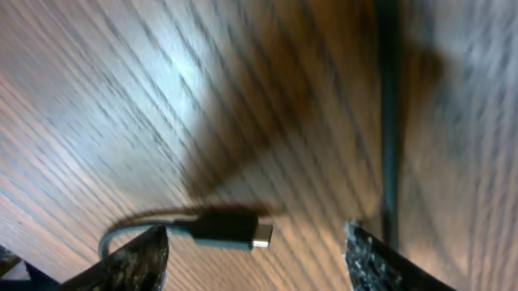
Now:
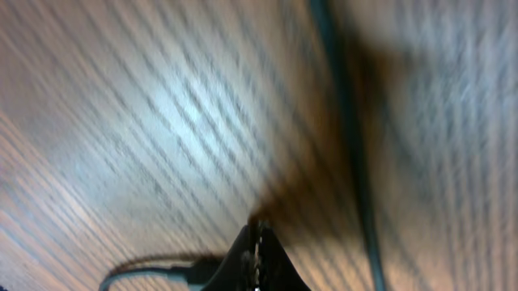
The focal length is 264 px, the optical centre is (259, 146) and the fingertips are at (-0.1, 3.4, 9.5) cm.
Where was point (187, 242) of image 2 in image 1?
[188, 195]
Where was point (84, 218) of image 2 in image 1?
[78, 172]
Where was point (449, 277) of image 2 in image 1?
[466, 234]
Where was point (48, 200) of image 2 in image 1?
[38, 153]
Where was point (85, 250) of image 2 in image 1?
[81, 207]
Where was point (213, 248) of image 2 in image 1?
[215, 201]
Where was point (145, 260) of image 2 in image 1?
[144, 216]
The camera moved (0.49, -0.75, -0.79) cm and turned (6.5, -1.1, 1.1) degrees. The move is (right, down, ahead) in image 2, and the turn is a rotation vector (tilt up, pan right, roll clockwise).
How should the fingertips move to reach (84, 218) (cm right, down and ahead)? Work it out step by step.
In image 1: (78, 172)
Lens distortion: small, but there's too little parallax to triangulate reliably
Depth ≈ 11.4 cm
Right of the camera ≈ -7.7 cm
Down from the camera ≈ 3.2 cm
From the fingertips = (right, down, depth) - fingertips = (-7.7, 3.2, 11.4) - (-0.1, 3.4, 9.5) = (-7.6, -0.2, 1.9) cm
Between the fingers? no
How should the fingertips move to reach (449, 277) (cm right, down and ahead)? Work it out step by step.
In image 1: (466, 234)
Lens distortion: small
Without the rotation = (466, 234) rotated by (-6.5, 1.1, -1.1) degrees = (486, 266)
Shift in x = 486 - 449 = 37 px
Pixels from centre = 486 - 259 = 227 px
Depth = (focal length * move right - pixels from centre * move ahead) / shift = (264 * 0.49 - 227 * (-0.79)) / 37 = (129.36 - (-179.33)) / 37 = 308.69 / 37 = 8.3 cm
Right of the camera = (x - centre x) * depth / focal length = (449 - 259) * 8.3 / 264 = 6.0 cm
Down from the camera = (y - centre y) * depth / focal length = (277 - 146) * 8.3 / 264 = 4.1 cm
From the fingertips = (right, down, depth) - fingertips = (6.0, 4.1, 8.3) - (-0.1, 3.4, 9.5) = (6.1, 0.7, -1.2) cm
Between the fingers? no
